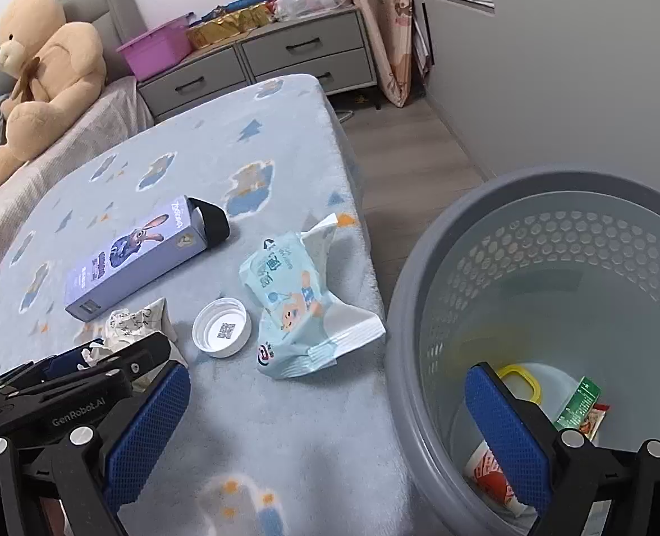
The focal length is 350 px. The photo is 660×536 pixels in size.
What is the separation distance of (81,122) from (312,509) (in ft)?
4.106

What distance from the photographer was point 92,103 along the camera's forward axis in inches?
37.85

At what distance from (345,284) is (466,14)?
81.9 cm

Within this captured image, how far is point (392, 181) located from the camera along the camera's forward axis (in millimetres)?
1016

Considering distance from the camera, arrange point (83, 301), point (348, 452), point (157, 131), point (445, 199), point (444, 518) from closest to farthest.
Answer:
point (444, 518) → point (348, 452) → point (83, 301) → point (157, 131) → point (445, 199)

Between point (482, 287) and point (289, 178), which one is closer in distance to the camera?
point (482, 287)

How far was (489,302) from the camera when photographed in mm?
274

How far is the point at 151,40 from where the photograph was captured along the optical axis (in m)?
0.972

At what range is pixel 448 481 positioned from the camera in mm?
110

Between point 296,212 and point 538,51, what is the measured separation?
1.723 feet

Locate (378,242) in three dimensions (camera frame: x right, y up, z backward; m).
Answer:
(0.124, 0.065, -0.876)

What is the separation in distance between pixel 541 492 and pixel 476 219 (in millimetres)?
184

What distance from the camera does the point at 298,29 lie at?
1.045 meters

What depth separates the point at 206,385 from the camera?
0.643ft

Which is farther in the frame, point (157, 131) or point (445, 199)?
point (445, 199)

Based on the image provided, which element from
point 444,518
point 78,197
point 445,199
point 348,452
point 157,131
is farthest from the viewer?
point 445,199

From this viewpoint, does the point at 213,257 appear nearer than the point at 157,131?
Yes

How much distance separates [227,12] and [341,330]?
1.552 m

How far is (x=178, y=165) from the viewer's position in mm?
415

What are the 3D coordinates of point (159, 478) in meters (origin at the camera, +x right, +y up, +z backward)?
(-0.101, -0.125, -0.159)

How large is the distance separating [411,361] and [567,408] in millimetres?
279

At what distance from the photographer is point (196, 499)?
5.83 inches

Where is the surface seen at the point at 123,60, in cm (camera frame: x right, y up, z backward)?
(-88.8, 89.4, -108.5)
